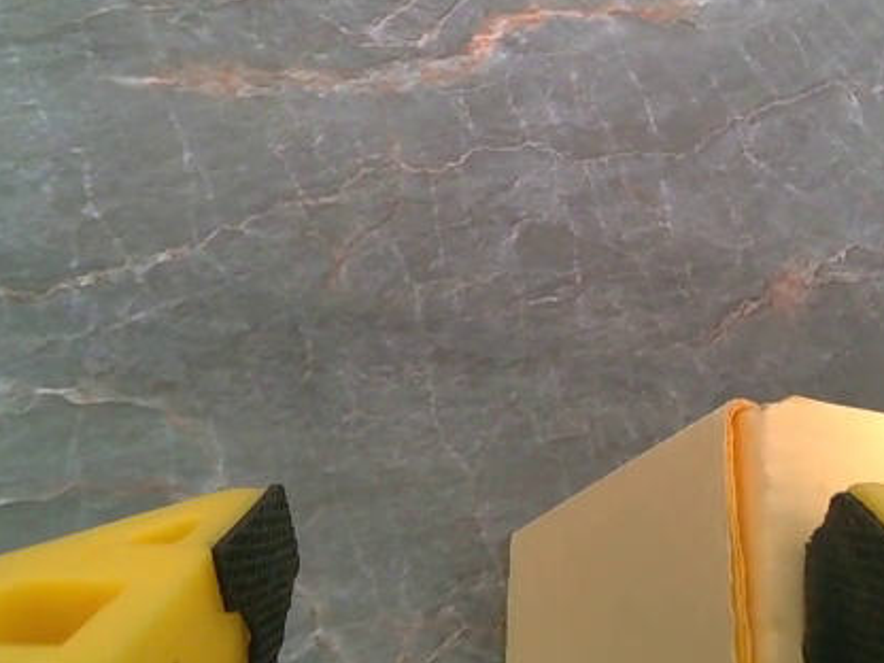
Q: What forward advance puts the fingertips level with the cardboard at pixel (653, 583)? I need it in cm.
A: 1.3 cm forward.
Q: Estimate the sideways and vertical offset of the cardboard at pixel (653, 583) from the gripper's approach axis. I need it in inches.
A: The gripper should go 0.5 in to the right and 0.9 in down.
